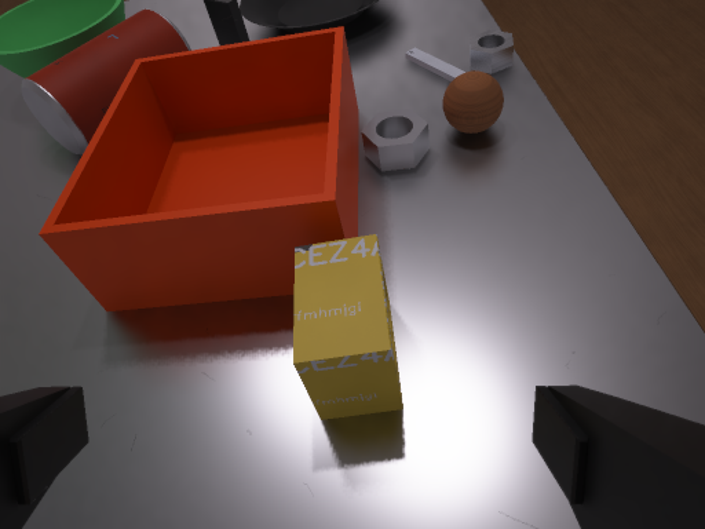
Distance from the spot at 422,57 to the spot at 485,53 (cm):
6
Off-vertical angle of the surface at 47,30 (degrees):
29
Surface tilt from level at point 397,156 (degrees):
90
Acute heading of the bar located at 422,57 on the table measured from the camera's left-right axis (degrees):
55
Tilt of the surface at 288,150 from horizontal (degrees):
0
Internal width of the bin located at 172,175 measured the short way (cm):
14
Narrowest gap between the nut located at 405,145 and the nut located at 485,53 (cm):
9
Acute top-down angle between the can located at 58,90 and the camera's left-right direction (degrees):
53
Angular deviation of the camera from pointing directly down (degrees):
42
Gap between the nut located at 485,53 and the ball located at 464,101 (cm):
5
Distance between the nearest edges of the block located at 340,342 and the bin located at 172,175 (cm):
1
